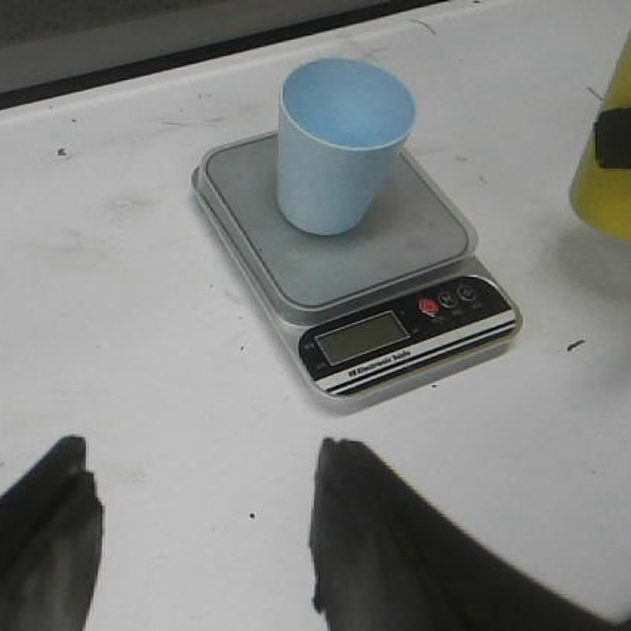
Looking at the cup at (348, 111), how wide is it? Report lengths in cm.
6.5 centimetres
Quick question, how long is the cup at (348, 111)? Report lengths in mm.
98 millimetres
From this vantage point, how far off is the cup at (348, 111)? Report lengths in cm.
43.2 centimetres
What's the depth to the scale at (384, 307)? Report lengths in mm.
443 millimetres
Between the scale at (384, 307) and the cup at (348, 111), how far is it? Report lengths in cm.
11.9 centimetres
